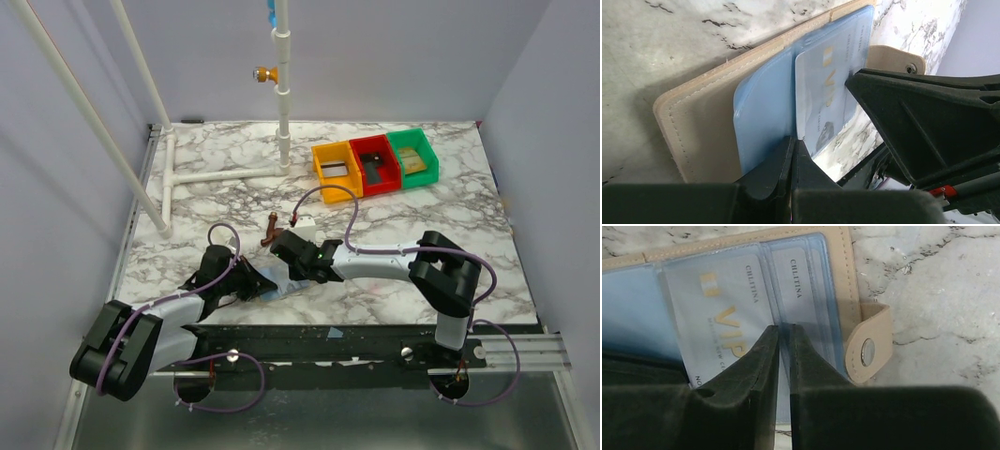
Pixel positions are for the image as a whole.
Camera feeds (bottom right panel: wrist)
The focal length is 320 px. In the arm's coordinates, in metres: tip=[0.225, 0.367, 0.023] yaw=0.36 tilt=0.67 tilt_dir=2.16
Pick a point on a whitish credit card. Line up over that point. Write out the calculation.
Whitish credit card: at (711, 310)
Going straight down, the gripper lands at: (791, 325)
Offset right in the picture: about -0.037 m
Offset up in the picture: about 0.009 m
Picture right, in the arm's axes = (cos(yaw), sin(yaw)) = (cos(0.36), sin(0.36)) = (0.936, 0.352)
Picture up, in the arm's axes = (-sin(yaw), cos(yaw)) = (-0.352, 0.936)
Move = offset right * picture right + offset up * picture up = -0.037 * (0.936, 0.352) + 0.009 * (-0.352, 0.936) = (-0.038, -0.005) m
Goal = tip + move = (0.225, 0.367) + (-0.038, -0.005) = (0.187, 0.362) m
Distance to move = sqrt((-0.038)^2 + (-0.005)^2) = 0.038 m
Already lined up (within 0.02 m)? 0.038 >= 0.02, so no
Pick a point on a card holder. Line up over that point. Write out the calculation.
Card holder: at (851, 270)
Going straight down, the gripper lands at: (791, 325)
Offset right in the picture: about 0.029 m
Offset up in the picture: about 0.029 m
Picture right, in the arm's axes = (cos(yaw), sin(yaw)) = (cos(0.36), sin(0.36)) = (0.936, 0.352)
Picture up, in the arm's axes = (-sin(yaw), cos(yaw)) = (-0.352, 0.936)
Move = offset right * picture right + offset up * picture up = 0.029 * (0.936, 0.352) + 0.029 * (-0.352, 0.936) = (0.017, 0.037) m
Goal = tip + move = (0.225, 0.367) + (0.017, 0.037) = (0.242, 0.404) m
Distance to move = sqrt(0.017^2 + 0.037^2) = 0.041 m
Already lined up (within 0.02 m)? 0.041 >= 0.02, so no
